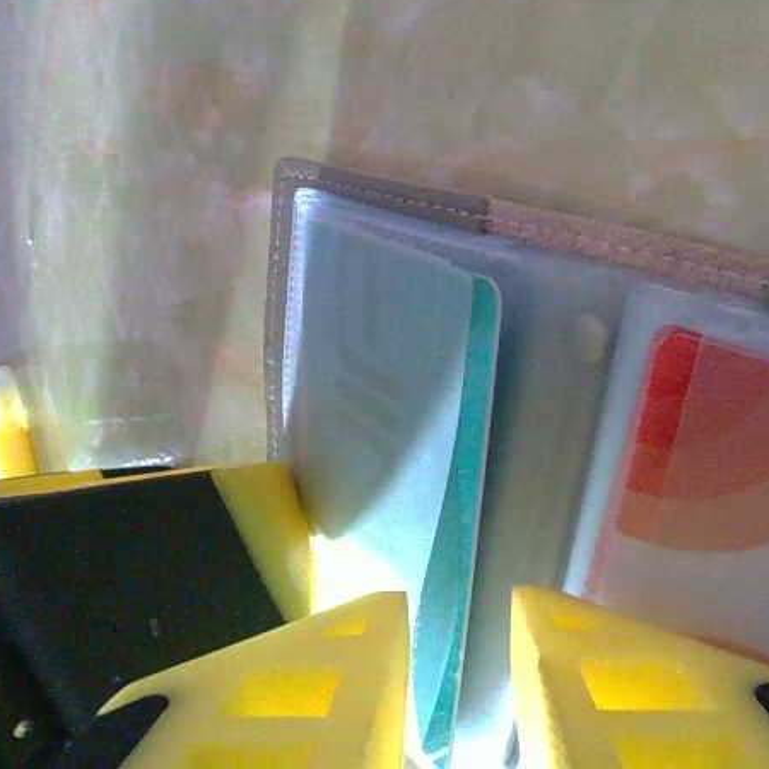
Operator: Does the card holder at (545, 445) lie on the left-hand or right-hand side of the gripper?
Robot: It's right for the card holder at (545, 445).
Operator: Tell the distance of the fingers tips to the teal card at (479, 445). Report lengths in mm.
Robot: It's 27 millimetres.
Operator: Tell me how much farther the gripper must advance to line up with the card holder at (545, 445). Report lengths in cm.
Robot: I'd say 1.8 centimetres.
